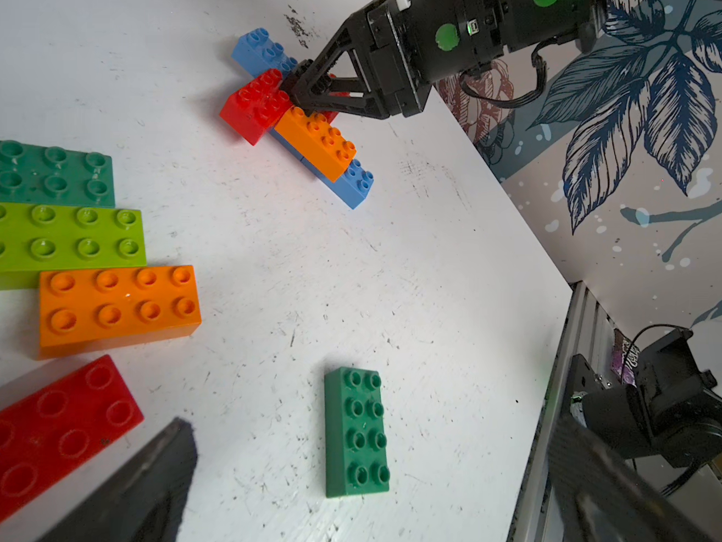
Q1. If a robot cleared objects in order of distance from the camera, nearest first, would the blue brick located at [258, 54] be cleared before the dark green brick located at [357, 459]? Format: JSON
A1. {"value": "no"}

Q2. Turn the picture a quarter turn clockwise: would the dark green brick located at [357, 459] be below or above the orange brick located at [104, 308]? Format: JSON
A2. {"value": "below"}

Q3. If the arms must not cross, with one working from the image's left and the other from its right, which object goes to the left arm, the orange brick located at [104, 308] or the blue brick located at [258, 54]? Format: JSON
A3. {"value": "the orange brick"}

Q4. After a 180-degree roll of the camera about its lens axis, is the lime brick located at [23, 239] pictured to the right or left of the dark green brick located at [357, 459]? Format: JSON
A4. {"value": "right"}

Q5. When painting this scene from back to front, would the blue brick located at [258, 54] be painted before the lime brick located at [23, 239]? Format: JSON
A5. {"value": "yes"}

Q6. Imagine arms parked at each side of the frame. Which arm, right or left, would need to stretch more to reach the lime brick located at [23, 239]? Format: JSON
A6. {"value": "right"}

